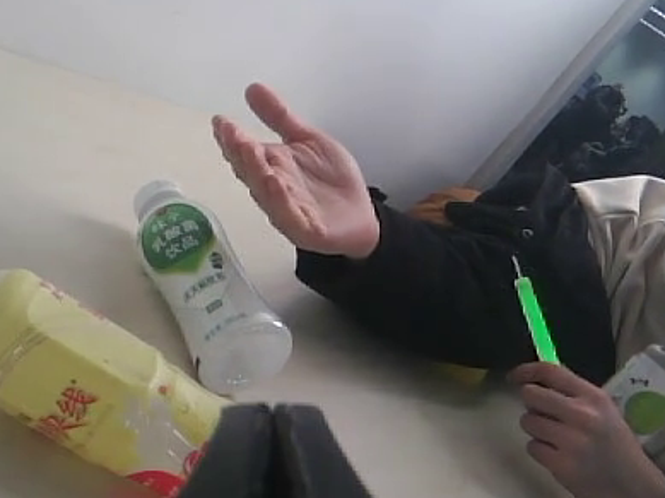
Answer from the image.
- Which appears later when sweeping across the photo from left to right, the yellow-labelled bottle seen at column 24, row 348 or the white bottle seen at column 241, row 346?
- The white bottle.
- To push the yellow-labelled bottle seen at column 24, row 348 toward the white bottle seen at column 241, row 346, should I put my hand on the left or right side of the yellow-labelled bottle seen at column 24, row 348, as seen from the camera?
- Left.
